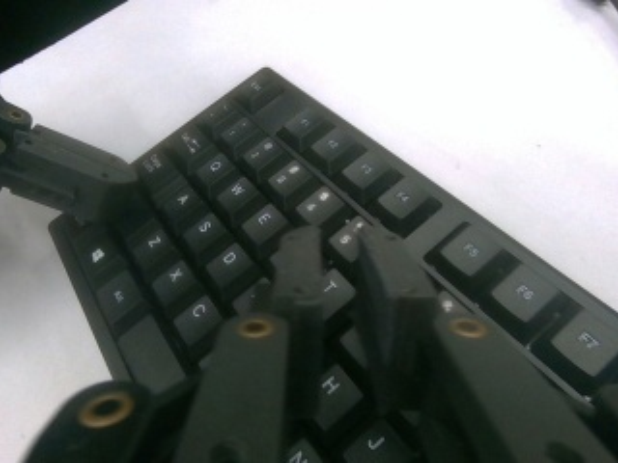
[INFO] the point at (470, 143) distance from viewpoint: 0.18 m
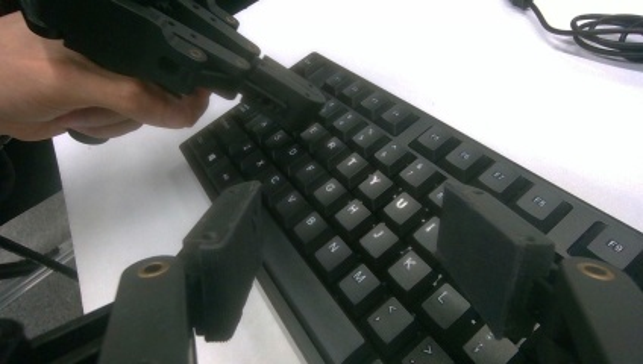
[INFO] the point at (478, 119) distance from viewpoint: 0.20 m
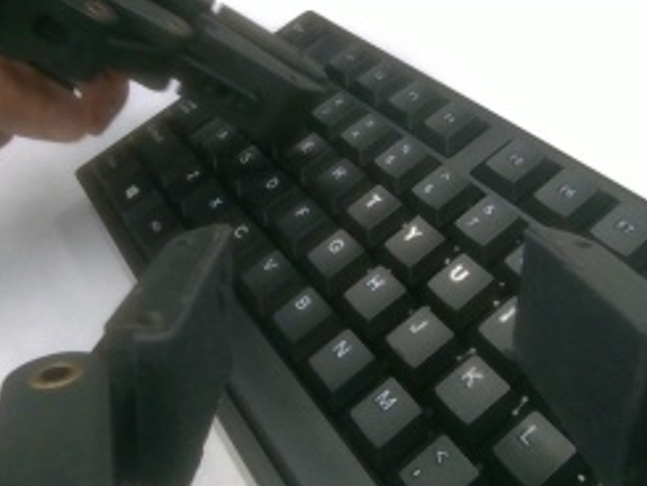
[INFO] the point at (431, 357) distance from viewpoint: 0.15 m
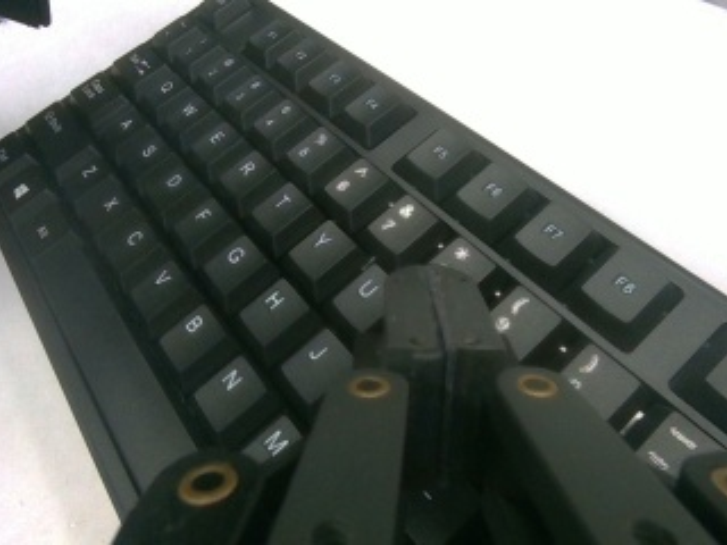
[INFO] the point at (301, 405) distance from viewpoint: 0.11 m
